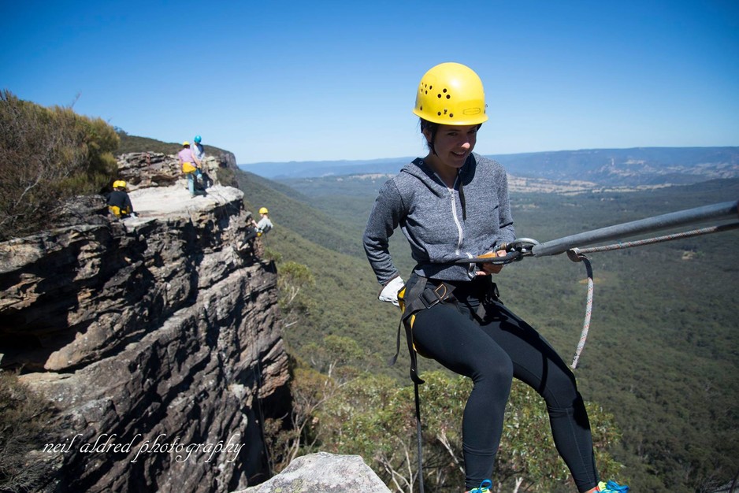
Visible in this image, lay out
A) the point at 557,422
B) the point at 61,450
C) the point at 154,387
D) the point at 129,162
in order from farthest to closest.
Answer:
the point at 129,162, the point at 154,387, the point at 61,450, the point at 557,422

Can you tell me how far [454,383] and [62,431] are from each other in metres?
8.97

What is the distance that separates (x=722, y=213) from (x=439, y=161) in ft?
4.79

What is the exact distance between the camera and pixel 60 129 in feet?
30.1

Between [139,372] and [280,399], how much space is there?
10.2 meters

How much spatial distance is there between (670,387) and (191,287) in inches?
2530

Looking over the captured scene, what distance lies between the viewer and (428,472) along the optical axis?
1190 cm

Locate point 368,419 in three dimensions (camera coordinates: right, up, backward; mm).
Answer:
(-39, -5684, -12031)

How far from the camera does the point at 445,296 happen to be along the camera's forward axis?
2.32 meters

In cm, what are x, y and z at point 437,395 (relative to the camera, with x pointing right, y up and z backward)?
(195, -427, -1048)

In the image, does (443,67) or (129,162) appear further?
(129,162)

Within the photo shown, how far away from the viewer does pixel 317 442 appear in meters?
17.6

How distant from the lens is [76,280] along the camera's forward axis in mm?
6551

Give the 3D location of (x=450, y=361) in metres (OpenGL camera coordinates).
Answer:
(0.45, -0.64, -2.06)

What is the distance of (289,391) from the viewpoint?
1730 centimetres

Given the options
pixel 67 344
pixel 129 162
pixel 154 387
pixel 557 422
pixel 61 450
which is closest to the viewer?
pixel 557 422

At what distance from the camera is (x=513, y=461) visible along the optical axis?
9.79m

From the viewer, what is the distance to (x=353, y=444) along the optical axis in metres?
11.4

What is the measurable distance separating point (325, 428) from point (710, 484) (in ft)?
51.4

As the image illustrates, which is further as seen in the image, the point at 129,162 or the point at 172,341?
the point at 129,162

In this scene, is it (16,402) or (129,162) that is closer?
(16,402)

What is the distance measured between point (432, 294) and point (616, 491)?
53.1 inches

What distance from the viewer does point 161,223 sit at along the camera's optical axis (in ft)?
31.6
